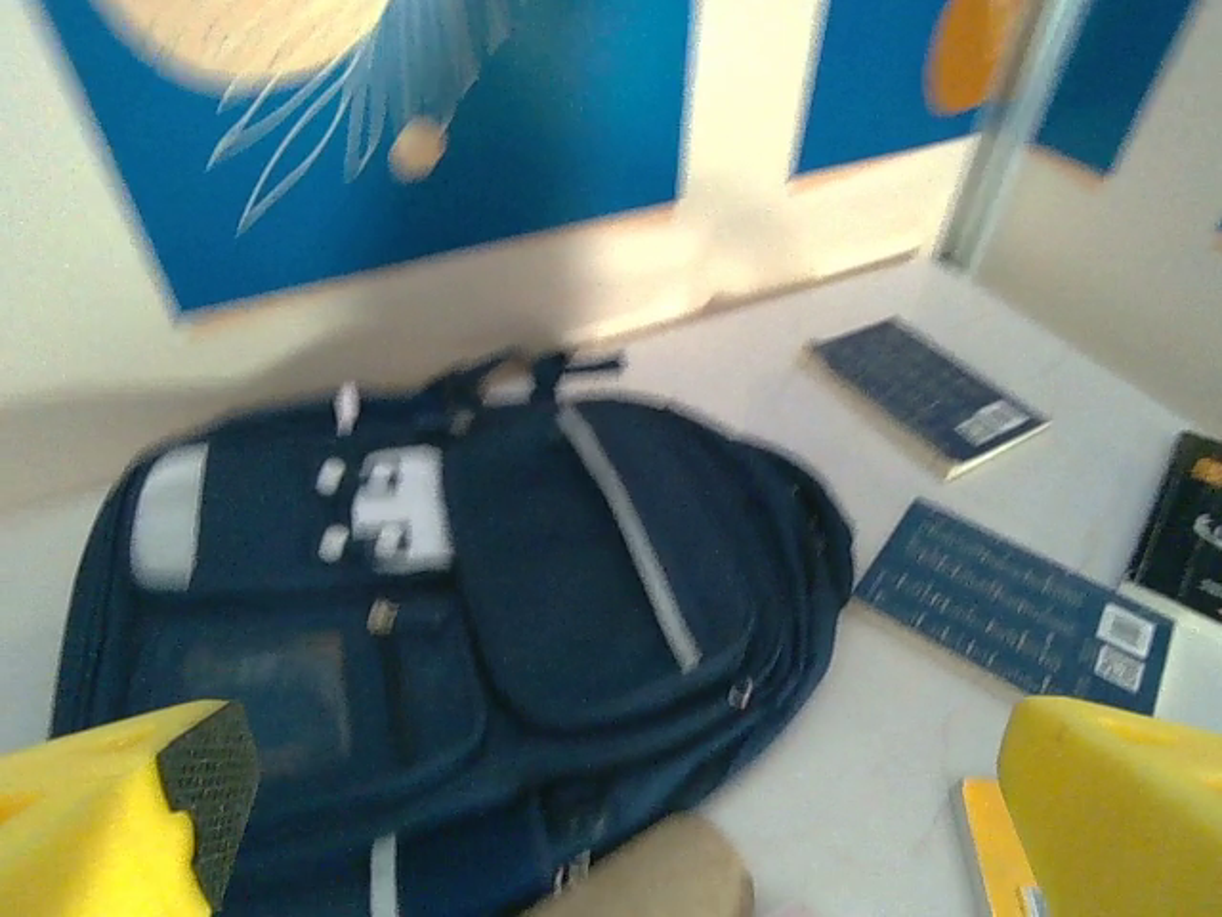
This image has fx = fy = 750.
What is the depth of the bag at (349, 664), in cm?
41.2
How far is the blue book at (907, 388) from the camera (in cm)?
68.7
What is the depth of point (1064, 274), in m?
0.803
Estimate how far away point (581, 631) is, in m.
0.418
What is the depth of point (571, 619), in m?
0.422
